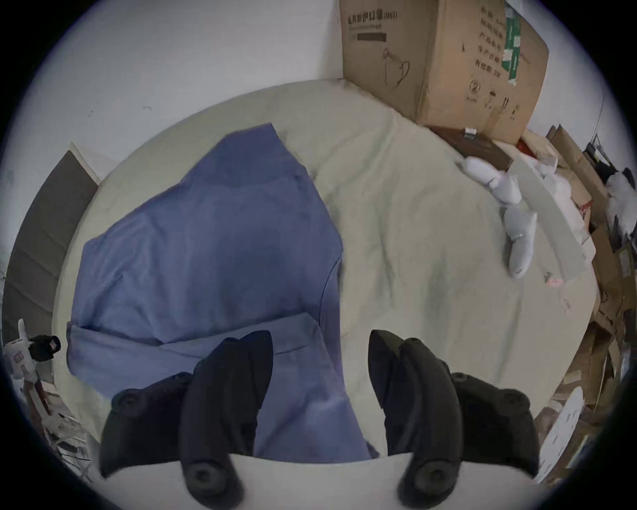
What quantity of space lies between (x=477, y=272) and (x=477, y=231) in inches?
2.57

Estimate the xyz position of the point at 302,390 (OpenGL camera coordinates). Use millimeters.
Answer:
(-13, -114, -132)

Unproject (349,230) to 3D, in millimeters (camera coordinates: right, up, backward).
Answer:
(35, 27, -205)

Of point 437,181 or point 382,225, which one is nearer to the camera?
point 382,225

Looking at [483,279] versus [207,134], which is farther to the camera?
[207,134]

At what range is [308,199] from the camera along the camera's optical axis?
220 mm

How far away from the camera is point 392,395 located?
71mm

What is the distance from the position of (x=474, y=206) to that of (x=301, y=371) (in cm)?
31.4

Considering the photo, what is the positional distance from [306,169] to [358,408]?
295 millimetres

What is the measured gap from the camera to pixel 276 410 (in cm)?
12.5

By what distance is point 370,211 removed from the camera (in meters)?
0.215

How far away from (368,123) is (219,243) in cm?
36.6

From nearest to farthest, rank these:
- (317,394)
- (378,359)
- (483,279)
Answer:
(378,359) < (317,394) < (483,279)

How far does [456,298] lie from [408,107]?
0.455 metres

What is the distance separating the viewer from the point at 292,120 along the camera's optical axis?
35.4 centimetres

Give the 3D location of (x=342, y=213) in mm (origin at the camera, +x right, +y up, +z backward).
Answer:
(28, 48, -216)

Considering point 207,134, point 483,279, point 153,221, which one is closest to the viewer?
point 483,279

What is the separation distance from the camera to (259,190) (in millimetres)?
233

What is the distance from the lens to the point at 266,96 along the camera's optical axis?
49.4cm

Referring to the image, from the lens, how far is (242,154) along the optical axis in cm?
26.9

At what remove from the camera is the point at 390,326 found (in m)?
0.157

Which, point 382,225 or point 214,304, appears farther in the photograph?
point 382,225

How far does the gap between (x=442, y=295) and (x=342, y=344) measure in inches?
4.44
